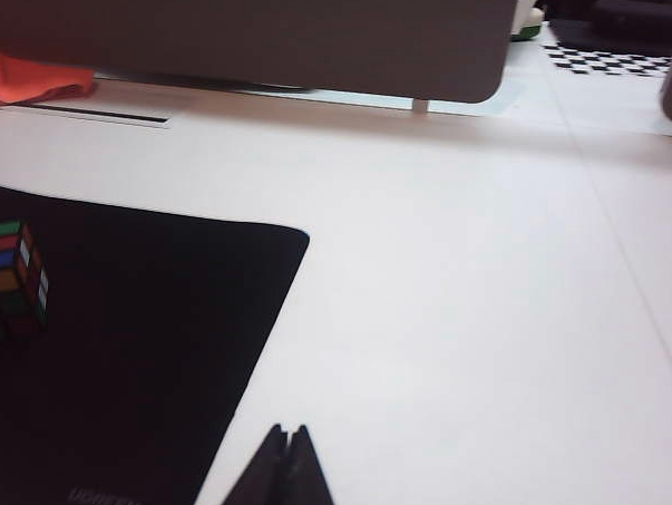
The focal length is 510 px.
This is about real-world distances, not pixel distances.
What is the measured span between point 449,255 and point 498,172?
18.7cm

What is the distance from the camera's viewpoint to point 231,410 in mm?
296

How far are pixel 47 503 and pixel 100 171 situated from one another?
37.9 centimetres

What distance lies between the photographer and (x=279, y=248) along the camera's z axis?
1.420 ft

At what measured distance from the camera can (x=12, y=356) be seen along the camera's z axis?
0.326m

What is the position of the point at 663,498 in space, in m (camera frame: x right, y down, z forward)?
(0.170, 0.128, 0.261)

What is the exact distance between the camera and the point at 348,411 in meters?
0.301

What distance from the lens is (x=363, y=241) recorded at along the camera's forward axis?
450mm

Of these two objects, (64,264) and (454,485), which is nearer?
(454,485)

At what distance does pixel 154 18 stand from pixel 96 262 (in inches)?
17.81

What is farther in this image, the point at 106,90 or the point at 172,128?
the point at 106,90

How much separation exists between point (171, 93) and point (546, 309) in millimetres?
616

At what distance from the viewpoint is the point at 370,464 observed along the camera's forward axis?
27.4 centimetres

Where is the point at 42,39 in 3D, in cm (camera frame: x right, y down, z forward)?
(-44.0, -32.0, 76.6)

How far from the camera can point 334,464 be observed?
0.273 metres

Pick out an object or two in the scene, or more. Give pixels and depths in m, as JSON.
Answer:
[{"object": "cube", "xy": [11, 278], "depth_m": 0.315}]

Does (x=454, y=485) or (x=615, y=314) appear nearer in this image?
(x=454, y=485)

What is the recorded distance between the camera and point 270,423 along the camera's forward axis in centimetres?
29.3
